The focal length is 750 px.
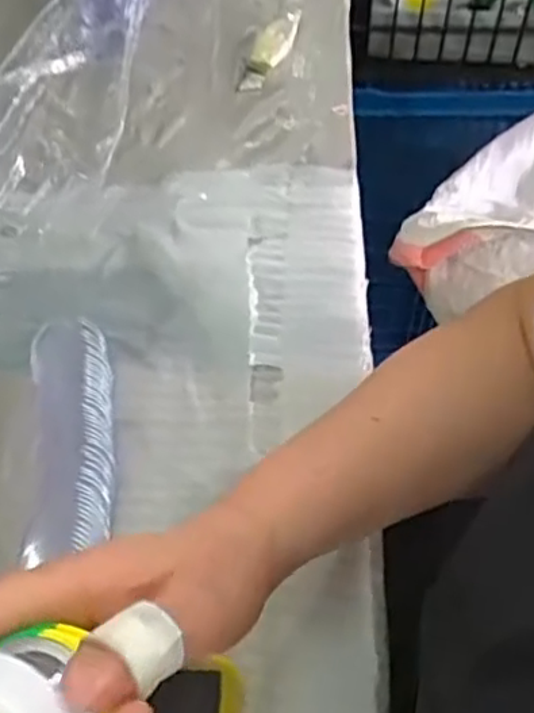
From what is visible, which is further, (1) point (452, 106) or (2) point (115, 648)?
(1) point (452, 106)

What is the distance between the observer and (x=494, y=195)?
63.6 centimetres

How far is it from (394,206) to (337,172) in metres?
0.480

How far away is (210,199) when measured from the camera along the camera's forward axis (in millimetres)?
527

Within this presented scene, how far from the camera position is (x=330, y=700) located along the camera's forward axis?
0.356 m

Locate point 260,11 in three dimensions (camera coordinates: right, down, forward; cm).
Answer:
(-0.6, -29.4, 64.6)

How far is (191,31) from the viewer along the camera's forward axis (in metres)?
0.626

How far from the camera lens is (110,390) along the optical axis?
44.2 cm

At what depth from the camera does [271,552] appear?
0.286 meters

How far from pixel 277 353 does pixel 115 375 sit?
99 millimetres

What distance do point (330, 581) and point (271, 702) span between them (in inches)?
2.72

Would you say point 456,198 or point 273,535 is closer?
point 273,535

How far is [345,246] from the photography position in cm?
50.4

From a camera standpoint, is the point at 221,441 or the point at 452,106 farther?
the point at 452,106

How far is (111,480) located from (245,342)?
11.7 cm

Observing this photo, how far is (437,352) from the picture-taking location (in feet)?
1.251

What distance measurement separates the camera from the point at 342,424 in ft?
1.126

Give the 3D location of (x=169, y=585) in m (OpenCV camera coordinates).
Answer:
(-0.033, 0.078, 0.253)

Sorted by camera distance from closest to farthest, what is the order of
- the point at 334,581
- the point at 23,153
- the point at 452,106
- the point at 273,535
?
the point at 273,535, the point at 334,581, the point at 23,153, the point at 452,106

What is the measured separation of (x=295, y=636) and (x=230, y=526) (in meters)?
0.123

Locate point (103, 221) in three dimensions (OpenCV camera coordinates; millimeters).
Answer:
(-113, -93, 521)

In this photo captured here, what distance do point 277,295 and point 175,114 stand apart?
183 mm

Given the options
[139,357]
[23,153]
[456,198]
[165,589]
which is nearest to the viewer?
[165,589]
